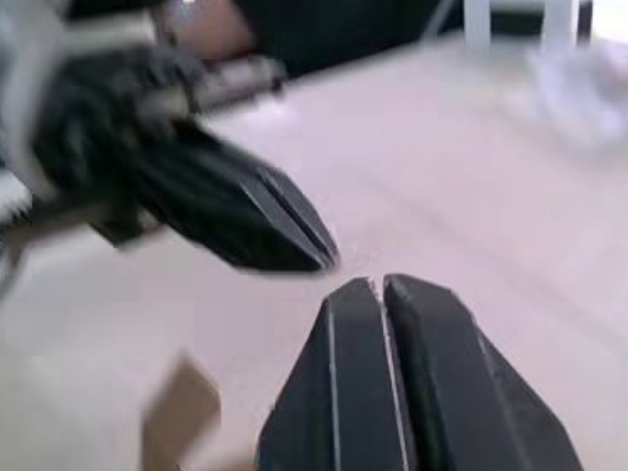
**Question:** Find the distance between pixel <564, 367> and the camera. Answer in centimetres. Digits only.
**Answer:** 29.5

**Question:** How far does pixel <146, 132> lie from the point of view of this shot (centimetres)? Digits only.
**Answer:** 20.2

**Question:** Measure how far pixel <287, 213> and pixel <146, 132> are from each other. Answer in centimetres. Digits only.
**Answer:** 5.3

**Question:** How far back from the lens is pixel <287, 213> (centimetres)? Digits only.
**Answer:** 18.4

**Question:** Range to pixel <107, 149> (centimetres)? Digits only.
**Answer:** 20.3

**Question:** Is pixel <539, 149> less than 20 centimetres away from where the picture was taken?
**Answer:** no

